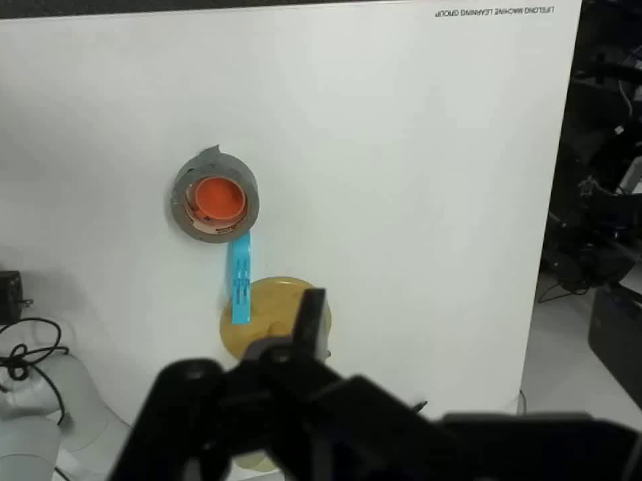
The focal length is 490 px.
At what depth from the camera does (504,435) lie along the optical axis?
0.089 m

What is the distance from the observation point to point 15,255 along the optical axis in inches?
25.44

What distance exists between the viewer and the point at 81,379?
69.8cm

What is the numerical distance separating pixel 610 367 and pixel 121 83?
571mm

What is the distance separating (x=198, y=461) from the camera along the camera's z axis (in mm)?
88

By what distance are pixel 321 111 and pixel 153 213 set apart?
250mm

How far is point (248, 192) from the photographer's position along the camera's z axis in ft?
1.923

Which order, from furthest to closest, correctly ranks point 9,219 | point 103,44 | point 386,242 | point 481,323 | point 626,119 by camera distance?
point 626,119
point 481,323
point 386,242
point 9,219
point 103,44

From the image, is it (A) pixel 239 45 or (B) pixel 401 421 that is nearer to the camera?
(B) pixel 401 421

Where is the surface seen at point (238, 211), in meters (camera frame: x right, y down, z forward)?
(-0.100, -0.036, 0.612)

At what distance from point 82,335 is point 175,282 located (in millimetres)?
151

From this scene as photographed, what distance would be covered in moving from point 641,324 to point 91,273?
2.197ft

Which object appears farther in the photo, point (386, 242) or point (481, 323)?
point (481, 323)

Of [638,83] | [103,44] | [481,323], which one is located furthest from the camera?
[638,83]

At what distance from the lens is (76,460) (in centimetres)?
80.2

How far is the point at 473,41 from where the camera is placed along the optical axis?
1.990 feet

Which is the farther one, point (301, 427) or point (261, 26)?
point (261, 26)

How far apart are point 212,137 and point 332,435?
1.842ft

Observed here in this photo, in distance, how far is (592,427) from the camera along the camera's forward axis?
0.294 feet

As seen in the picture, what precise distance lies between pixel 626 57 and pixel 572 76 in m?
0.121

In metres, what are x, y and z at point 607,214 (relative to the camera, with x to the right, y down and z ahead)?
(0.747, -0.069, 1.223)

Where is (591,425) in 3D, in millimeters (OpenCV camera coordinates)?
(52, 36, 90)

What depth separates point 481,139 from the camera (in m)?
0.669
